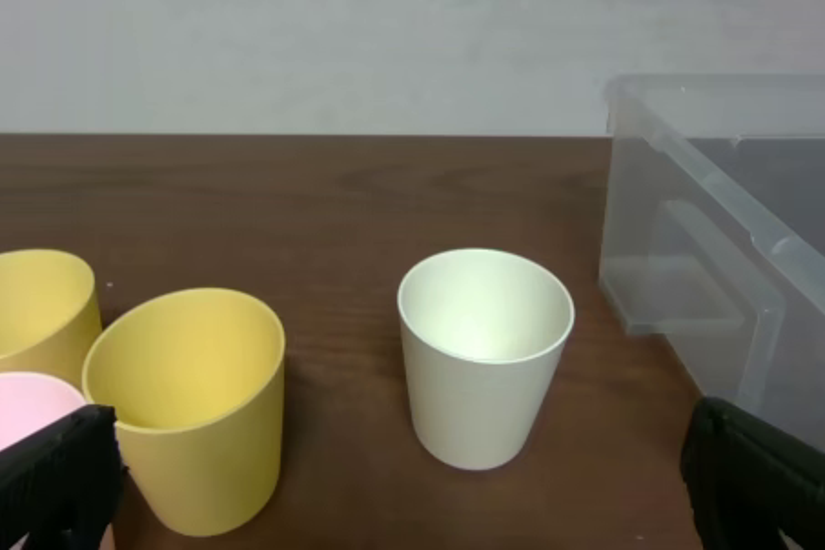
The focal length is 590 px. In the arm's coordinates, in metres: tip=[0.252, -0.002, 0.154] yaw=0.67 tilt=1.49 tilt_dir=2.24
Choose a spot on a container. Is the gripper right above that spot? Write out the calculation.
Container: pixel (784, 246)
Spot straight below the gripper: below the image
Error right in the image ~ 0.142 m
Error up in the image ~ 0.110 m
Image right, in the arm's axes = (cos(yaw), sin(yaw)) = (cos(0.67), sin(0.67)) = (0.784, 0.621)
Image up, in the arm's axes = (-sin(yaw), cos(yaw)) = (-0.621, 0.784)
Move = error right * image right + error up * image up = 0.142 * (0.784, 0.621) + 0.110 * (-0.621, 0.784) = (0.043, 0.174) m
Target = tip + move = (0.252, -0.002) + (0.043, 0.174) = (0.295, 0.172) m
Distance to move = sqrt(0.043**2 + 0.174**2) = 0.179 m
Lined up (within 0.02 m)? 0.179 >= 0.02, so no
